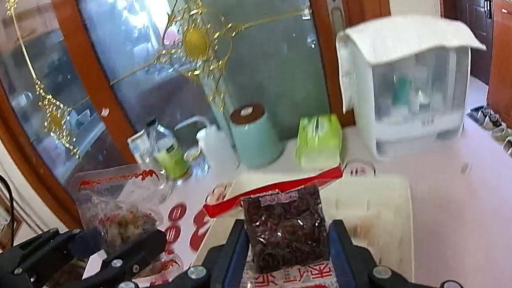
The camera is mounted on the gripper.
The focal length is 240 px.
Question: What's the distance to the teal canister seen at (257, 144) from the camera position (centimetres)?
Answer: 58.2 cm

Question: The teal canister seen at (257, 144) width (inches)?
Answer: 4.1 in

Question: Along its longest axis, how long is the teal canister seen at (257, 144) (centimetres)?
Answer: 16.1 cm

